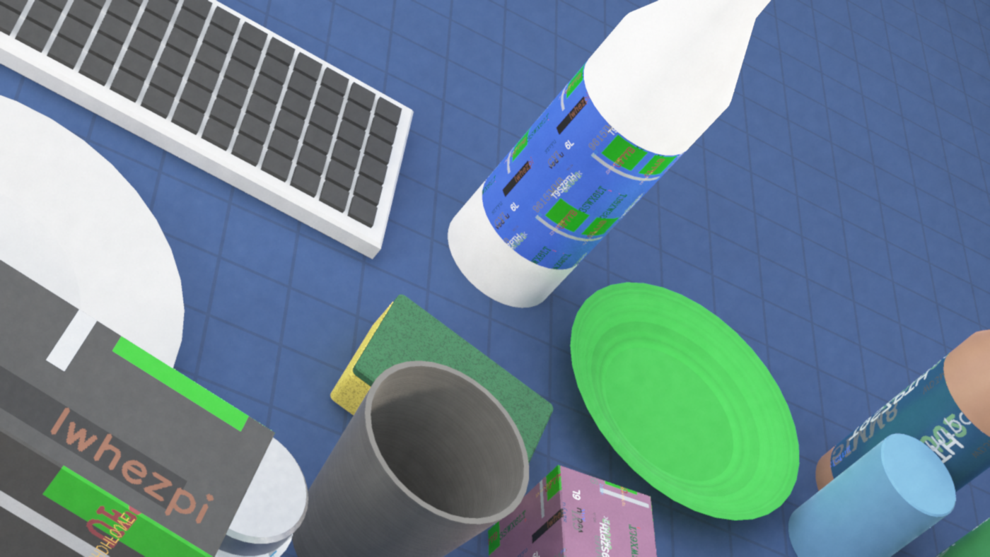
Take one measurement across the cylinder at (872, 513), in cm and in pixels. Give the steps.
True size: about 5.5 cm
Endpoints: (841, 473), (900, 548)
Size in the image = sqrt((900 - 841)^2 + (548 - 473)^2) = 95 px
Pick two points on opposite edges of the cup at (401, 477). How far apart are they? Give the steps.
True size: about 8.3 cm
Endpoints: (338, 439), (486, 529)
Size in the image = sqrt((486 - 338)^2 + (529 - 439)^2) = 173 px
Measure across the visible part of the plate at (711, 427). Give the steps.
True size: about 17.0 cm
Endpoints: (585, 301), (784, 500)
Size in the image = sqrt((784 - 585)^2 + (500 - 301)^2) = 281 px
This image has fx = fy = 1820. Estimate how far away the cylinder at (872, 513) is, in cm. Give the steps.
Distance = focal length * true size / size in the image = 1820 * 5.5 / 95 = 105.4 cm
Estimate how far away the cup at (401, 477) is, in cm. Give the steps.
Distance = focal length * true size / size in the image = 1820 * 8.3 / 173 = 87.3 cm
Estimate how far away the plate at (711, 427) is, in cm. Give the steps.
Distance = focal length * true size / size in the image = 1820 * 17.0 / 281 = 110.1 cm
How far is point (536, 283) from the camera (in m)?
1.090
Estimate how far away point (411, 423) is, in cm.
90.9
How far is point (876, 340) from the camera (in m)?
1.300
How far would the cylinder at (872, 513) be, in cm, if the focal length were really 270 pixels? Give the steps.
Distance = focal length * true size / size in the image = 270 * 5.5 / 95 = 15.6 cm
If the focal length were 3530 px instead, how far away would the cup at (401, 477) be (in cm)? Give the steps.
Distance = focal length * true size / size in the image = 3530 * 8.3 / 173 = 169.4 cm
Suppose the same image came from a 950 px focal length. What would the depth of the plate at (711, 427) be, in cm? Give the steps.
Distance = focal length * true size / size in the image = 950 * 17.0 / 281 = 57.5 cm
